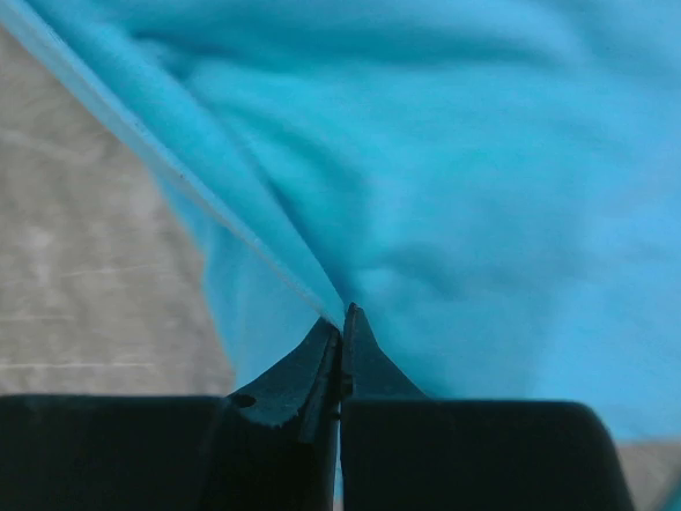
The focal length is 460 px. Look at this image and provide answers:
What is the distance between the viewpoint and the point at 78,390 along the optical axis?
19.7cm

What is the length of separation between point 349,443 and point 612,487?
0.02m

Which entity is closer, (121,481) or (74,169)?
(121,481)

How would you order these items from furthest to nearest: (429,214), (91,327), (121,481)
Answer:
(91,327) → (429,214) → (121,481)

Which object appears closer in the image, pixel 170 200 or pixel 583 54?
pixel 583 54

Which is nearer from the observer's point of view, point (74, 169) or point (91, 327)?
point (74, 169)

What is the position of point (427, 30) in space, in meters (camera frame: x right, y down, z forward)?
(0.026, -0.068, 0.136)

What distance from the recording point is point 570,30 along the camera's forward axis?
13.8cm

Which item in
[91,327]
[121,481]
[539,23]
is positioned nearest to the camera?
[121,481]

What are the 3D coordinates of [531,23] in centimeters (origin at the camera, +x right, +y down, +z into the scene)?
(5.8, -7.1, 13.6)

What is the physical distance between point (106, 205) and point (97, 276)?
3.0 cm

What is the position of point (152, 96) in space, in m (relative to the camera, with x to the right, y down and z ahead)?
(-0.059, -0.050, 0.145)

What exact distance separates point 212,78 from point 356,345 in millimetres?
99

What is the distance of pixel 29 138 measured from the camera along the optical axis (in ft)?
0.53

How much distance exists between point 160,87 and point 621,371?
209 mm

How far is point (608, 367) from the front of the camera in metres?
0.19

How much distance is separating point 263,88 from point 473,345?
0.12 meters

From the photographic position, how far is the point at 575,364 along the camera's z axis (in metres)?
0.19

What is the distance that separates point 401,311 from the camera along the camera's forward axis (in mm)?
178

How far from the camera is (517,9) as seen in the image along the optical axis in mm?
134

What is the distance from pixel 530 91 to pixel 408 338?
3.95 inches

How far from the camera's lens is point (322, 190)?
16.0 centimetres

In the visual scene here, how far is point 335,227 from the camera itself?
16.4 centimetres
